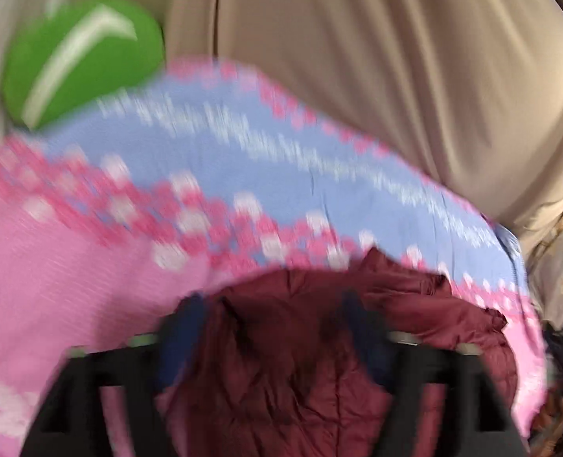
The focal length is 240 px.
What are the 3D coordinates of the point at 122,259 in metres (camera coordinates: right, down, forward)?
(-0.156, 0.030, 0.200)

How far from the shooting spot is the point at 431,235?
40.9 cm

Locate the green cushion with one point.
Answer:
(84,58)

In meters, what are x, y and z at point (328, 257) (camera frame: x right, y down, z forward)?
(0.060, 0.037, 0.306)

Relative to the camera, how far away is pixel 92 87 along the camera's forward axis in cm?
27.4

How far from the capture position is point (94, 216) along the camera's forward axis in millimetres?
214

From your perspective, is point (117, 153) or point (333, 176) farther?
point (333, 176)

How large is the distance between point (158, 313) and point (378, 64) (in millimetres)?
524

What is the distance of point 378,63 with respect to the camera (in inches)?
14.21

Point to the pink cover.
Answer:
[56,278]

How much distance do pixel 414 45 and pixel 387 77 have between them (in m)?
0.095

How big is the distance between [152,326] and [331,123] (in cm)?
49.4

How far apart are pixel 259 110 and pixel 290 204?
0.199 m

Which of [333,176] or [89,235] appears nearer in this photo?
[89,235]

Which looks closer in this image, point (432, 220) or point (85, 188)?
point (85, 188)

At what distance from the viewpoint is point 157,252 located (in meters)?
0.222

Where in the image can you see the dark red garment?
(304, 365)

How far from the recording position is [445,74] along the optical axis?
0.327 metres

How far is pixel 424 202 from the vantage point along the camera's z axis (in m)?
0.450

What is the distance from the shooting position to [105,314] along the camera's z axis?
0.160 meters
